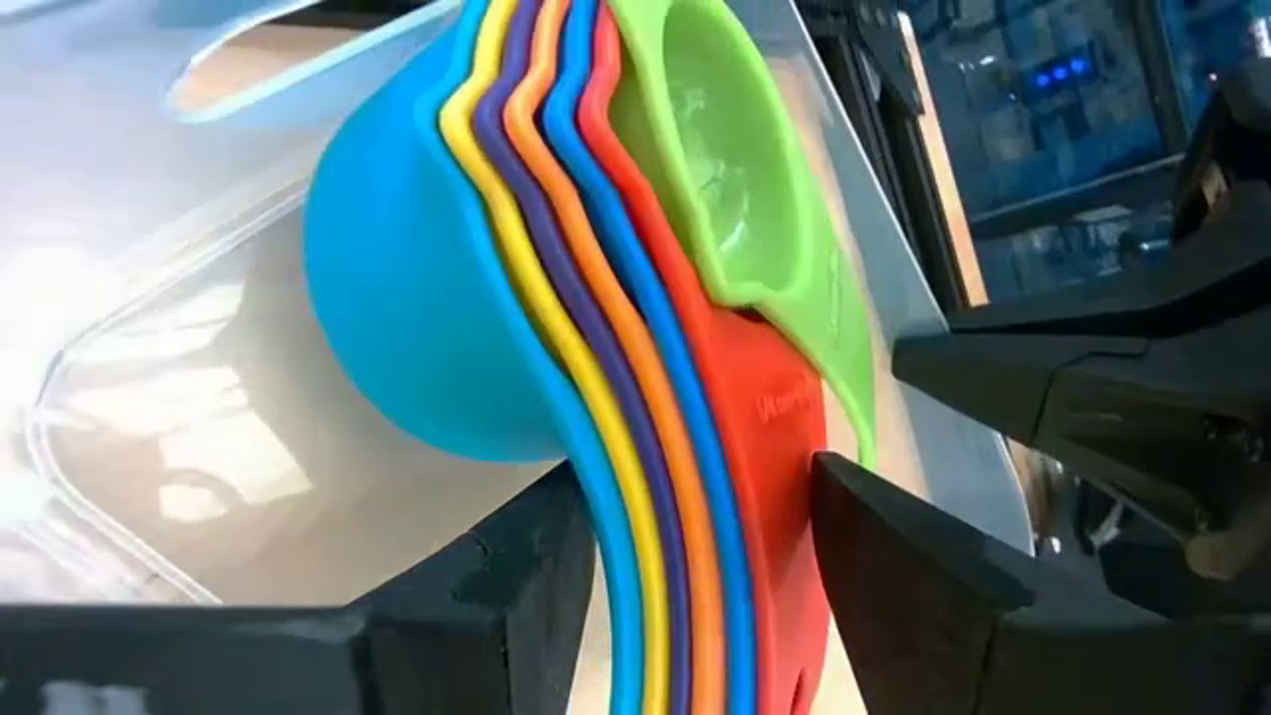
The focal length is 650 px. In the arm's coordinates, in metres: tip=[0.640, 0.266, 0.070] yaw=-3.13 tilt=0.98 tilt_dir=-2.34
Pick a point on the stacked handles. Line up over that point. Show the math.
Stacked handles: pixel (694, 537)
Where the gripper would land: (700, 477)
Error right in the picture ≈ -0.015 m
Error up in the picture ≈ -0.011 m
Picture right, in the arm's axes = (cos(yaw), sin(yaw)) = (cos(-3.13), sin(-3.13)) = (-1.000, -0.012)
Picture up, in the arm's axes = (-sin(yaw), cos(yaw)) = (0.012, -1.000)
Move = error right * picture right + error up * picture up = -0.015 * (-1.000, -0.012) + (-0.011) * (0.012, -1.000) = (0.015, 0.011) m
Goal = tip + move = (0.640, 0.266) + (0.015, 0.011) = (0.655, 0.277) m
Length of the move = sqrt(0.015^2 + 0.011^2) = 0.019 m
Lined up already (within 0.02 m)? 0.019 < 0.02, so yes
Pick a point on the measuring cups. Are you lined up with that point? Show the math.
Measuring cups: pixel (594, 259)
Where the gripper would land: (700, 477)
Error right in the picture ≈ -0.036 m
Error up in the picture ≈ 0.024 m
Picture right, in the arm's axes = (cos(yaw), sin(yaw)) = (cos(-3.13), sin(-3.13)) = (-1.000, -0.012)
Picture up, in the arm's axes = (-sin(yaw), cos(yaw)) = (0.012, -1.000)
Move = error right * picture right + error up * picture up = -0.036 * (-1.000, -0.012) + 0.024 * (0.012, -1.000) = (0.036, -0.024) m
Goal = tip + move = (0.640, 0.266) + (0.036, -0.024) = (0.676, 0.242) m
Length of the move = sqrt(0.036^2 + (-0.024)^2) = 0.043 m
Lined up (within 0.02 m)? 0.043 >= 0.02, so no
